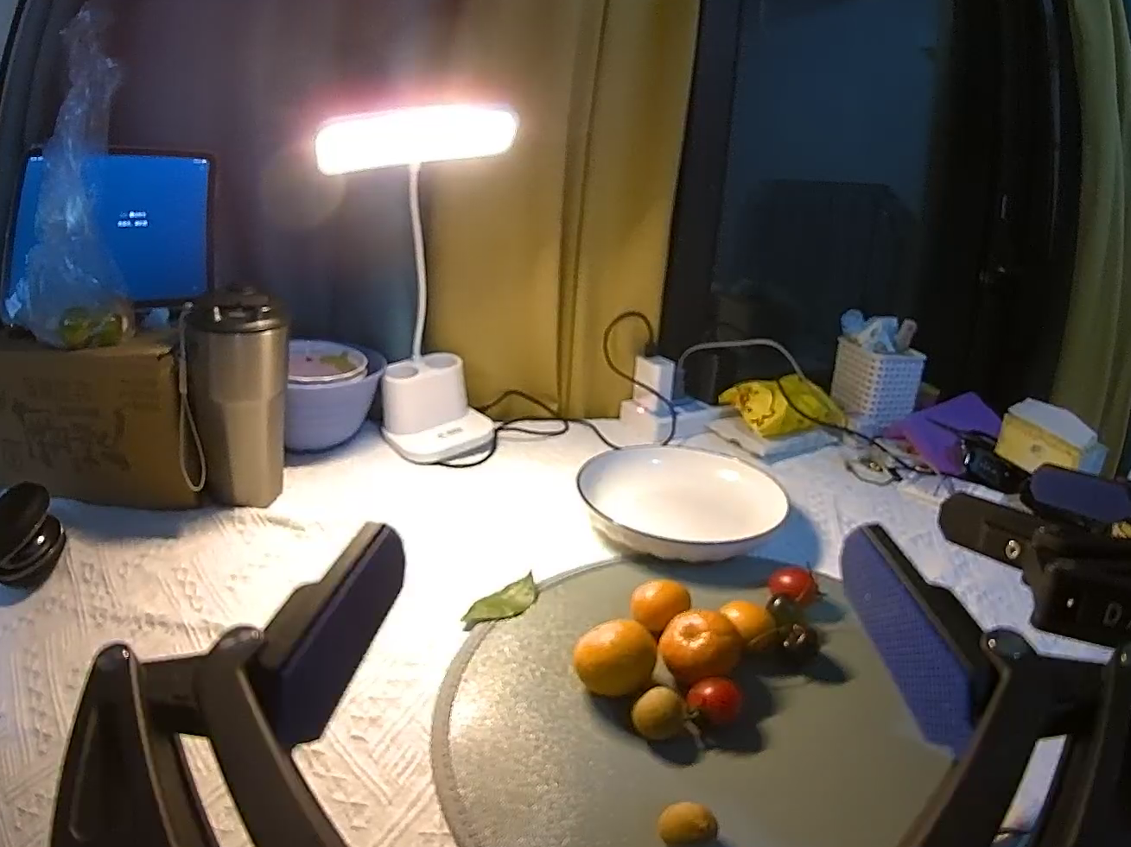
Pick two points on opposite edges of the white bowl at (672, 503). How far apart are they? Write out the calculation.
True size ≈ 17.2 cm
Edge pixels: (579, 492), (787, 516)
Size in pixels = sqrt((787 - 579)^2 + (516 - 492)^2) = 209 px
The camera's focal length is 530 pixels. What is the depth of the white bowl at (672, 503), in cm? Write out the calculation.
Distance from the camera = focal length * true size / size in pixels = 530 * 17.2 / 209 = 43.6 cm
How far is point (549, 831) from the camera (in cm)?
16.3
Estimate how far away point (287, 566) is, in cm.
29.4
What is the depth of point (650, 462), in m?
0.50
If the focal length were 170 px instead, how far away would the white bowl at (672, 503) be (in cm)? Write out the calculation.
Distance from the camera = focal length * true size / size in pixels = 170 * 17.2 / 209 = 14.0 cm
